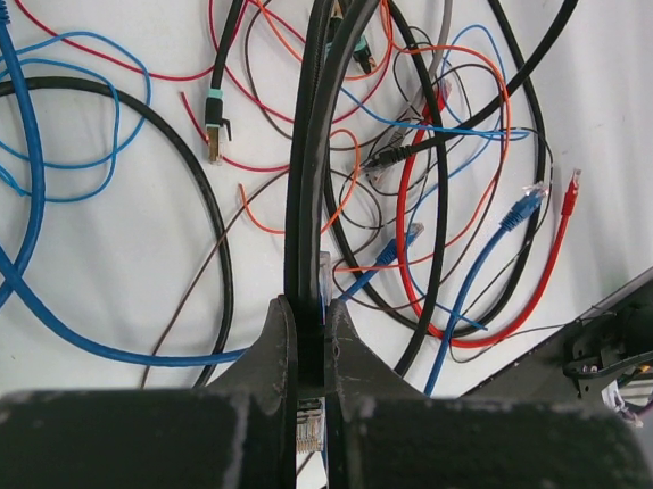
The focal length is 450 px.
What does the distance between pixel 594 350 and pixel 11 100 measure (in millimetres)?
518

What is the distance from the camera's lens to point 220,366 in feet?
0.921

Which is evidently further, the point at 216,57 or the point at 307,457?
the point at 307,457

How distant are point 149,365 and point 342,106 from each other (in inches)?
8.36

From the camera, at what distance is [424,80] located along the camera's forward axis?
1.095 feet

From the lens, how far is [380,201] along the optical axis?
0.333 metres

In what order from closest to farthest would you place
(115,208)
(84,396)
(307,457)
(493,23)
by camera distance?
(84,396) → (115,208) → (307,457) → (493,23)

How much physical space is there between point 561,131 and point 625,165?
110 mm

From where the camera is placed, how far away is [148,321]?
0.854 feet

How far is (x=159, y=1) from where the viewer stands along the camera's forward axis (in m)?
0.259

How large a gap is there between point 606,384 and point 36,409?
21.64 inches

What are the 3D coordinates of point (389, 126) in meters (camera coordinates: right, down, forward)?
(0.047, -0.087, 0.333)

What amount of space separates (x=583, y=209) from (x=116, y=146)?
0.424 metres

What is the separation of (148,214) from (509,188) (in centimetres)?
30.2

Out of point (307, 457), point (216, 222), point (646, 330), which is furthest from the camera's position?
point (646, 330)

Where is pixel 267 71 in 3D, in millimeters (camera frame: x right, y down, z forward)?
(-38, -112, 290)

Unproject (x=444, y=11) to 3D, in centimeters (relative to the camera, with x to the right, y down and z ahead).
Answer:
(9.1, -18.0, 34.9)

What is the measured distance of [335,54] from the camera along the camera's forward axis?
0.127 m

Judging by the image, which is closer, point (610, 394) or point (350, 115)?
point (350, 115)

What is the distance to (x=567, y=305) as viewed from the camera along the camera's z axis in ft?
1.449

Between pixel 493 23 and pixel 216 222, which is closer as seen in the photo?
pixel 216 222

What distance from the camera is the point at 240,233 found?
0.285m

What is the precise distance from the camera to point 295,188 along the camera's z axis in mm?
135
